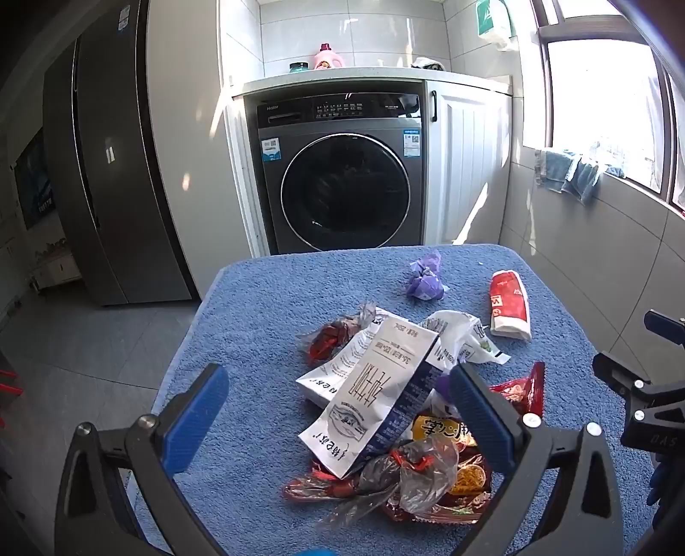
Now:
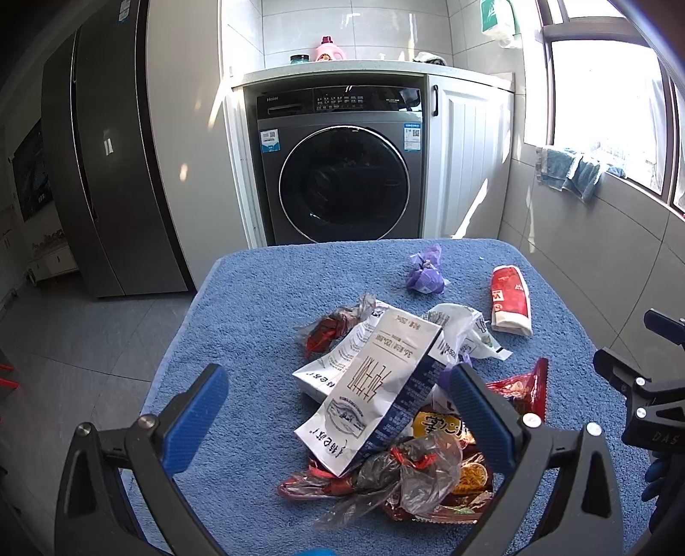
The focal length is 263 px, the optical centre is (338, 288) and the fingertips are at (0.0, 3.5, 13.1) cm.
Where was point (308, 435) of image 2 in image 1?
[312, 439]
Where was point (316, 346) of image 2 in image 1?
[319, 353]
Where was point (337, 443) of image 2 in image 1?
[339, 446]
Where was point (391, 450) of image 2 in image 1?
[391, 453]
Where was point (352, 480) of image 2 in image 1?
[353, 482]
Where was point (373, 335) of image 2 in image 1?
[373, 342]
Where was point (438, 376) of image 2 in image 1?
[435, 381]
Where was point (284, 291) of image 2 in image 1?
[287, 300]
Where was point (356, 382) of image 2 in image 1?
[357, 387]
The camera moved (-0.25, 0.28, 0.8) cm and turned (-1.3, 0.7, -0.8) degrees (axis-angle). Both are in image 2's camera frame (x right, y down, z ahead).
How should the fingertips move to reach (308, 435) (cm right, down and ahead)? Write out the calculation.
In image 1: (312, 439)
Lens distortion: too large to triangulate
Depth ≈ 17.9 cm
Right of the camera ≈ -2.3 cm
Down from the camera ≈ 11.3 cm
Offset = (right, down, depth) − fingertips = (-2.3, 11.3, 17.9) − (0.0, 3.5, 13.1) = (-2.3, 7.8, 4.8) cm
Between the fingers? no
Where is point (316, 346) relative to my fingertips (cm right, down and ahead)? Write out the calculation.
In image 1: (319, 353)
Lens distortion: small
Corrected for the turn = (319, 353) rotated by (1.3, -0.7, 0.8) degrees = (315, 346)
Parallax in x = 315 − 316 = -1 px, too small to triangulate
Depth ≈ 25.9 cm
Right of the camera = (x − centre x) × depth / focal length = (316 − 338) × 25.9 / 263 = -2.2 cm
Down from the camera = (y − centre y) × depth / focal length = (346 − 288) × 25.9 / 263 = 5.7 cm
Offset = (right, down, depth) − fingertips = (-2.2, 5.7, 25.9) − (0.0, 3.5, 13.1) = (-2.2, 2.2, 12.8) cm
Between the fingers? no
